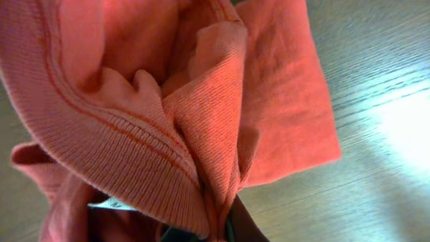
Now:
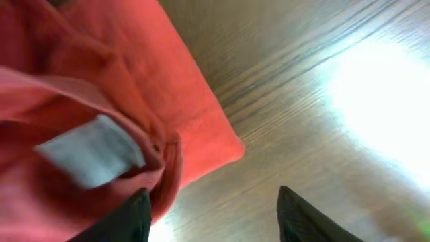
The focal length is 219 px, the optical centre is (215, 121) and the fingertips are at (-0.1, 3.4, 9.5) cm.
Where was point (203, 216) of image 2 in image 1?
[276, 209]
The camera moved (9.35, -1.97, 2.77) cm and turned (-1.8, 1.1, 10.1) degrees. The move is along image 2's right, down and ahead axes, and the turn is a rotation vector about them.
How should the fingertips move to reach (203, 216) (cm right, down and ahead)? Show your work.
In image 1: (276, 209)
Lens distortion: small
Corrected for the turn = (276, 209) rotated by (1.8, -1.1, -10.1) degrees = (284, 189)
Parallax in x = 284 - 203 = 81 px
Pixels from centre = 284 - 215 = 69 px
Depth = (focal length · move right - pixels from centre · move ahead) / parallax = (219 · 9.35 - 69 · 2.77) / 81 = (2047.65 - 191.13) / 81 = 1856.52 / 81 = 22.9 cm
Right of the camera = (x - centre x) · depth / focal length = (203 - 215) · 22.9 / 219 = -1.3 cm
Down from the camera = (y - centre y) · depth / focal length = (216 - 121) · 22.9 / 219 = 9.9 cm
Offset = (right, down, depth) - fingertips = (-1.3, 9.9, 22.9) - (-0.1, 3.4, 9.5) = (-1.2, 6.5, 13.4) cm
Is that point where the fingertips would close? no
